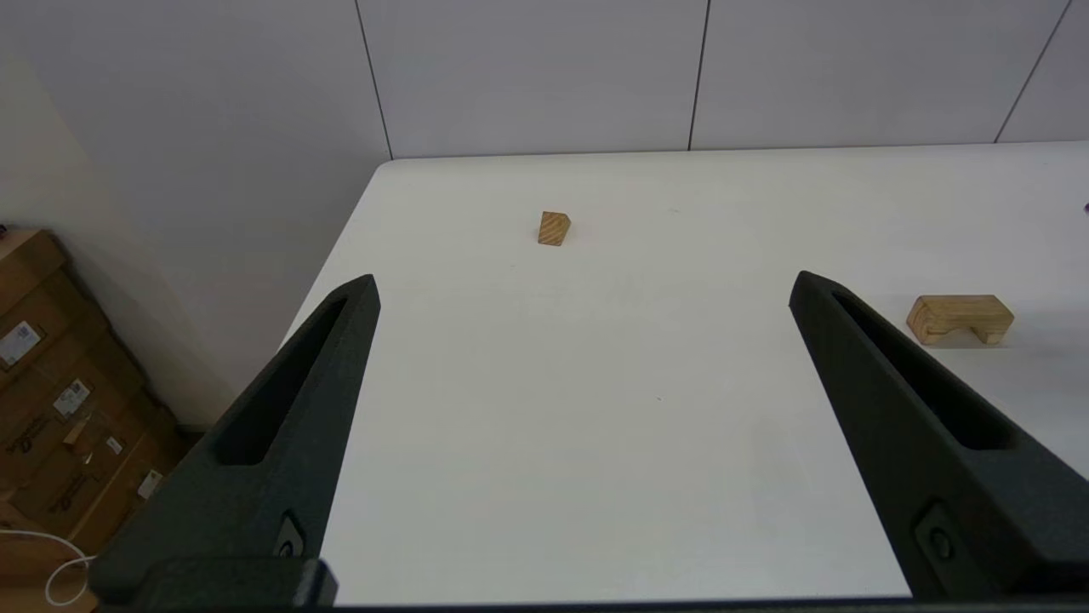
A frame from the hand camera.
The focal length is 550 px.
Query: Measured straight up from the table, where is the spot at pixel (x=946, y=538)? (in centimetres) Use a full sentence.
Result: Measured up from the table, the spot at pixel (x=946, y=538) is at 24.5cm.
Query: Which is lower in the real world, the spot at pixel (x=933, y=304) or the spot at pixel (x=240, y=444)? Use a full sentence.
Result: Of the spot at pixel (x=933, y=304) and the spot at pixel (x=240, y=444), the spot at pixel (x=933, y=304) is lower.
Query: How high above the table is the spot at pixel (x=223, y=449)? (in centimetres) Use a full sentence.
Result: Measured up from the table, the spot at pixel (x=223, y=449) is at 25.9cm.
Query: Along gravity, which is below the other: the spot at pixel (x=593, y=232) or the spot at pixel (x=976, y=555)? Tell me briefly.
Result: The one that's lower is the spot at pixel (x=593, y=232).
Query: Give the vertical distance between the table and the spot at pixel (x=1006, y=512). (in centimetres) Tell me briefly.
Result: The spot at pixel (x=1006, y=512) is 25.7cm above the table.
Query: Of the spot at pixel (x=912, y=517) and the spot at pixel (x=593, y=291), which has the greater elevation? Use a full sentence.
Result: Of the spot at pixel (x=912, y=517) and the spot at pixel (x=593, y=291), the spot at pixel (x=912, y=517) is higher.
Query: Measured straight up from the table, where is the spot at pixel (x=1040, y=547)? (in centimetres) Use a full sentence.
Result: Relative to the table, the height of the spot at pixel (x=1040, y=547) is 25.8cm.
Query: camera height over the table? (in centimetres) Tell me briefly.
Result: The lens's height over the table is 32.0cm.
